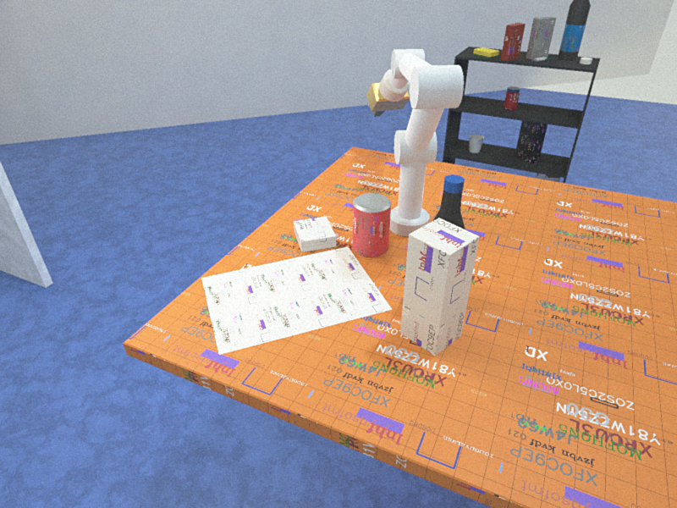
Need depth of the box @ <437, 284> from the camera.
It's roughly 67.6 centimetres from the lens.

What depth does the camera see the can @ <371, 224> at?
The camera is 91.8 centimetres from the can @ <371, 224>.

Compute the depth of pixel <571, 7> in camera coordinates.
Around 220.4 centimetres.

Where along the depth axis is pixel <329, 404>, counting from the camera?
Close to 67.2 centimetres.

How far do you reckon pixel <329, 404> is from the box @ <437, 284>?
Roughly 22.6 centimetres in a straight line.

Checking: how far is pixel <377, 190> from the can @ <371, 224>?
About 30.7 centimetres apart.

depth of pixel <578, 244>
I'd say 99.9 centimetres.

depth of pixel <408, 223>
Close to 100.7 centimetres.

